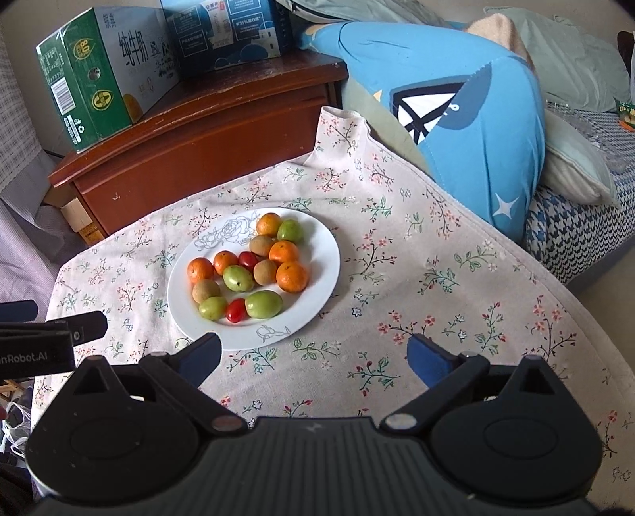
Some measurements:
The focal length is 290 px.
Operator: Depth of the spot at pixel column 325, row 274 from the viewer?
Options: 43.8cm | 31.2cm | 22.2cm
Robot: 31.2cm
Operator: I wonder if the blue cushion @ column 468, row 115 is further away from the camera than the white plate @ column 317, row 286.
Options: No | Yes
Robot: No
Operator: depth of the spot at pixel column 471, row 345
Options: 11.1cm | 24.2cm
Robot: 24.2cm
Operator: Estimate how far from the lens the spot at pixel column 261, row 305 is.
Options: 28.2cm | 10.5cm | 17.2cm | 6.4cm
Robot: 28.2cm
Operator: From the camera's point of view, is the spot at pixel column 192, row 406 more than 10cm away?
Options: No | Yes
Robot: No
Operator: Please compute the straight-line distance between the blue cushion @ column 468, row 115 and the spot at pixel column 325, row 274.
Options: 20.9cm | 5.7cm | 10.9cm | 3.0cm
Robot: 20.9cm
